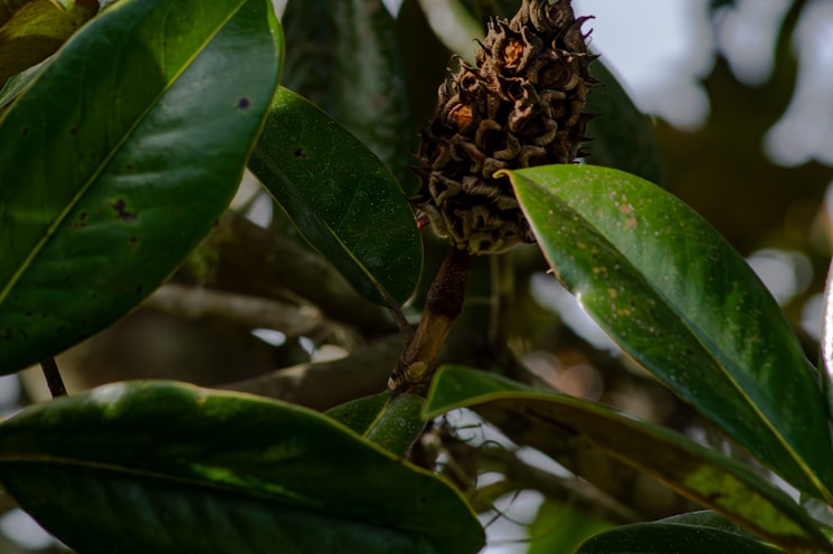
the brown seed cone at (504, 124) depth from viewpoint = 0.54 m
the glossy green leaf at (103, 174) distance from lens = 0.49 m
